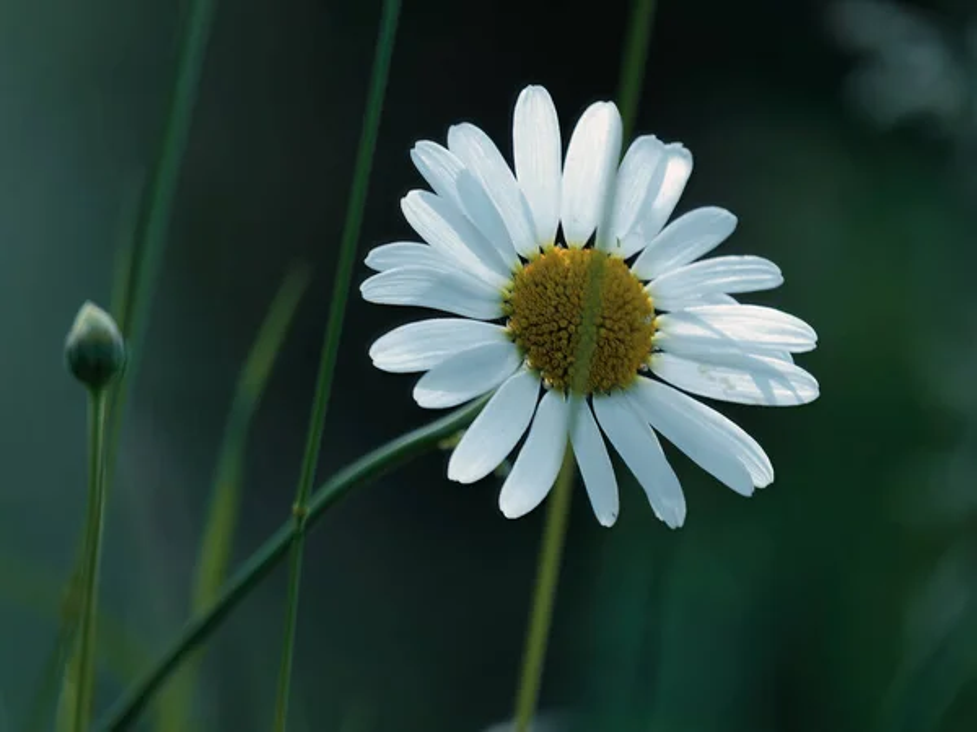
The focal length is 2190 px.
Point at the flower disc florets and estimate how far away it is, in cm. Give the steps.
Position in the image: (567, 327)
Opposite edges: (521, 269), (639, 368)
Apparent size = sqrt((639 - 521)^2 + (368 - 269)^2) = 154 px
Actual size ≈ 1.6 cm
Distance = focal length * actual size / apparent size = 2190 * 1.6 / 154 = 22.8 cm
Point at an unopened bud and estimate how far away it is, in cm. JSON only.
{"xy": [95, 347], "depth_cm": 20.3}
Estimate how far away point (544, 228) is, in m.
0.228
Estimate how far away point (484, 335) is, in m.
0.219
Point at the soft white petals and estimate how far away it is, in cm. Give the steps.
Position in the image: (738, 378)
Opposite edges: (652, 366), (818, 389)
Apparent size = sqrt((818 - 652)^2 + (389 - 366)^2) = 168 px
Actual size ≈ 1.7 cm
Distance = focal length * actual size / apparent size = 2190 * 1.7 / 168 = 22.2 cm
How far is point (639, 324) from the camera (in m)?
0.231
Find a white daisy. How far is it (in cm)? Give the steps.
Position in the image: (544, 301)
Opposite edges: (411, 155), (772, 474)
Apparent size = sqrt((772 - 411)^2 + (474 - 155)^2) = 482 px
Actual size ≈ 4.9 cm
Distance = focal length * actual size / apparent size = 2190 * 4.9 / 482 = 22.3 cm
